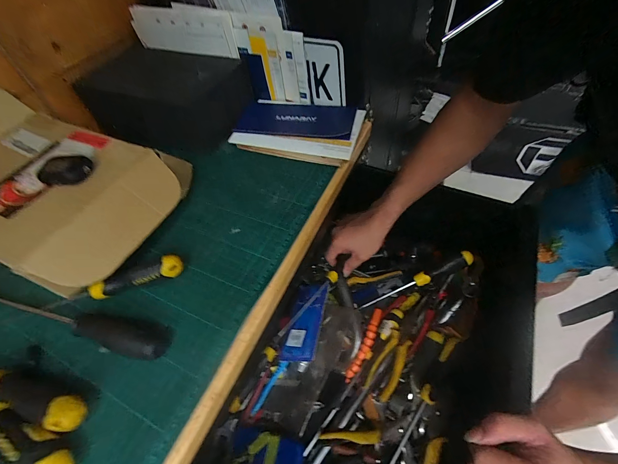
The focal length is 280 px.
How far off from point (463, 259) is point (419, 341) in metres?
0.173

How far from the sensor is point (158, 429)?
0.260 metres

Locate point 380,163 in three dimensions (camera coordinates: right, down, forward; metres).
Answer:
(0.346, -0.330, 1.365)

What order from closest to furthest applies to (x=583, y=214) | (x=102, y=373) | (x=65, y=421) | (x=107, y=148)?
(x=65, y=421), (x=102, y=373), (x=107, y=148), (x=583, y=214)

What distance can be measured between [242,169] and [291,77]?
19.7cm

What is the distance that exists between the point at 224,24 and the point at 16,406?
0.566 meters

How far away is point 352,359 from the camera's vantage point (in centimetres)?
49.7

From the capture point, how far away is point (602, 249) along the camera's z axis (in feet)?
1.471

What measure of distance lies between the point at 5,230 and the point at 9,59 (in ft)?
0.956

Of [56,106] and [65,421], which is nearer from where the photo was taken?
[65,421]

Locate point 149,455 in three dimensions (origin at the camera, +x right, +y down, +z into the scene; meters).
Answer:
(-0.141, 0.197, 0.248)

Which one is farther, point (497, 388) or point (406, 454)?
point (497, 388)

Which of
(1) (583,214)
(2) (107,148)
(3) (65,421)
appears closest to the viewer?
(3) (65,421)

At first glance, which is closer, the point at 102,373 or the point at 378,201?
the point at 102,373

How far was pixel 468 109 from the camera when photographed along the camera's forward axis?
417mm

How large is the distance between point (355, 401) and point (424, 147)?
0.427 meters

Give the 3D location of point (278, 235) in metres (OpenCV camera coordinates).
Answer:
(-0.041, 0.005, 0.382)

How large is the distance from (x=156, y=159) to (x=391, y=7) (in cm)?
72.5

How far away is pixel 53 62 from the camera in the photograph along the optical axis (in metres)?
0.469

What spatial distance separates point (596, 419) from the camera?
0.627 meters

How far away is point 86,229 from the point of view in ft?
1.072

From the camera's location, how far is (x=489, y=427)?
0.271 m

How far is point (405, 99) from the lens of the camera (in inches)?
46.50
